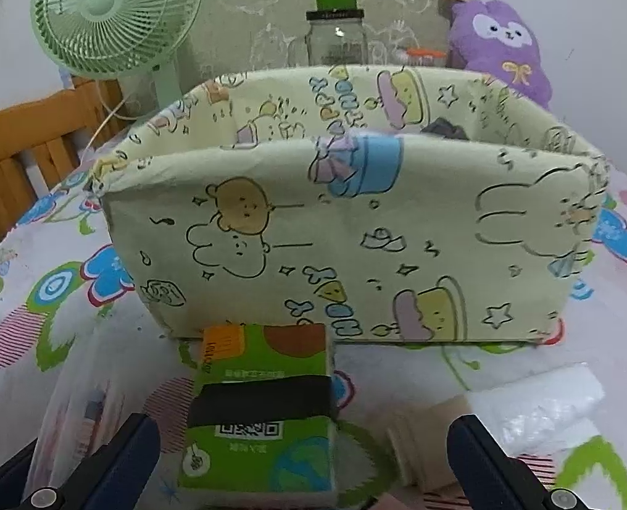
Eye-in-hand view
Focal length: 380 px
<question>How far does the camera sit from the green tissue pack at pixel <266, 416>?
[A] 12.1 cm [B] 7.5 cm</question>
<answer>[A]</answer>
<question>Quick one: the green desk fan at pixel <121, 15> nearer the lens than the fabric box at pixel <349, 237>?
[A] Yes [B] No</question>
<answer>[B]</answer>
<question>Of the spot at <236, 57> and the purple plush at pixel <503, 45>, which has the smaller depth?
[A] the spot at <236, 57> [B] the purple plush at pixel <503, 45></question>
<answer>[B]</answer>
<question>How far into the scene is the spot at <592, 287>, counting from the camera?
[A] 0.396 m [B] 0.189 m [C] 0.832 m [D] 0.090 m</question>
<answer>[B]</answer>
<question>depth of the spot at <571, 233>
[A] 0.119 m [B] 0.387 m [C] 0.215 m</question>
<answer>[A]</answer>
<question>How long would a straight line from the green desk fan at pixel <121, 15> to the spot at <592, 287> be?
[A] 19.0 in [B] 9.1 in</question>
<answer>[A]</answer>
